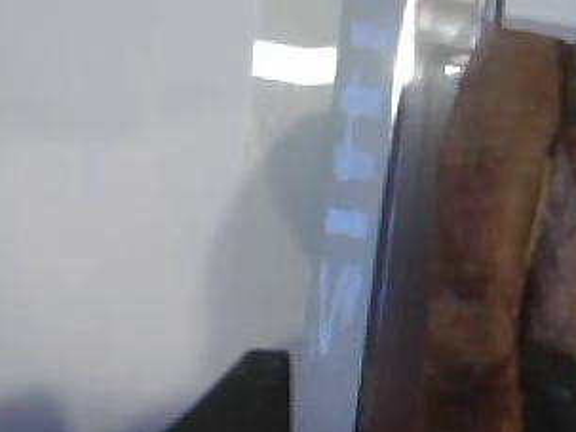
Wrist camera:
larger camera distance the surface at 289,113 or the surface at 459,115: surface at 289,113
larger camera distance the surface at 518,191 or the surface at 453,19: surface at 453,19
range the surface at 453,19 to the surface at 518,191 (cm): 9
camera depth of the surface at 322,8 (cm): 20
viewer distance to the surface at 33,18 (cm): 20
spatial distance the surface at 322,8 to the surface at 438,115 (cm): 3
